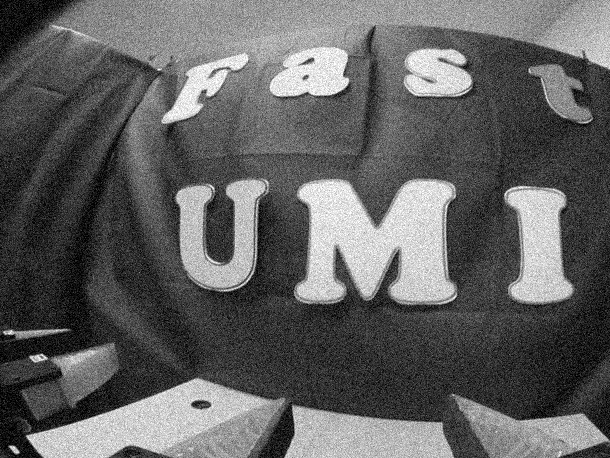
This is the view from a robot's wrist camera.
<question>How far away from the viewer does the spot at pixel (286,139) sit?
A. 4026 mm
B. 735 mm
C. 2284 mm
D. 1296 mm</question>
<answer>B. 735 mm</answer>
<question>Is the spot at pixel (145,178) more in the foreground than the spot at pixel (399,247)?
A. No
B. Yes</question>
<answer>A. No</answer>
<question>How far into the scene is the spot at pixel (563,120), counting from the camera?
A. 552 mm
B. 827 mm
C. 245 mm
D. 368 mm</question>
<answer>A. 552 mm</answer>
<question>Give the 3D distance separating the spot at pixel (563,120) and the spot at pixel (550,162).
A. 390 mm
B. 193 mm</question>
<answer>B. 193 mm</answer>
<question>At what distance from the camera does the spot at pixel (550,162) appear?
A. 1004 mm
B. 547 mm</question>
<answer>B. 547 mm</answer>
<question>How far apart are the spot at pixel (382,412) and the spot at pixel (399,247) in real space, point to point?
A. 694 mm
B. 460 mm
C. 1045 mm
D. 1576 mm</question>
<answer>B. 460 mm</answer>
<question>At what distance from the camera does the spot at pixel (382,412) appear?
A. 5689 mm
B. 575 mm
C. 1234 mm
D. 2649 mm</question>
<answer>B. 575 mm</answer>
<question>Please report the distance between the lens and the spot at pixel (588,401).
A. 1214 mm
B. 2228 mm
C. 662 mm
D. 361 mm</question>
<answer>D. 361 mm</answer>
